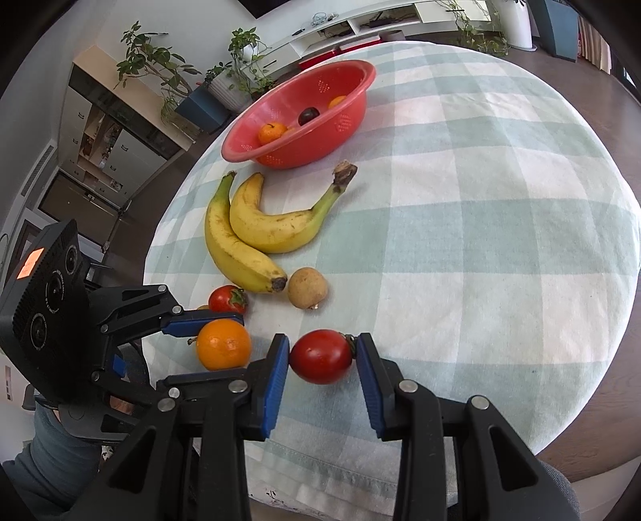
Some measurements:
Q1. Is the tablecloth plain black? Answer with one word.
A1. No

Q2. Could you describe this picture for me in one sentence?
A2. A black and blue gripper reaches over a round table with a checked cloth, where bananas, tomatoes, an orange fruit and a brown round item lie near a red bowl holding more produce.

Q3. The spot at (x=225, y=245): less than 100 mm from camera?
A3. No

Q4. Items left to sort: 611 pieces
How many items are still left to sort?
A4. 611 pieces

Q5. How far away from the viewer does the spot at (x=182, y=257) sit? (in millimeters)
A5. 308

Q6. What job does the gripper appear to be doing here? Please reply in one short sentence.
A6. It seems to be picking up produce from the table, with a tomato between its jaws.

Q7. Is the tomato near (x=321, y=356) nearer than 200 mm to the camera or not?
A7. Yes

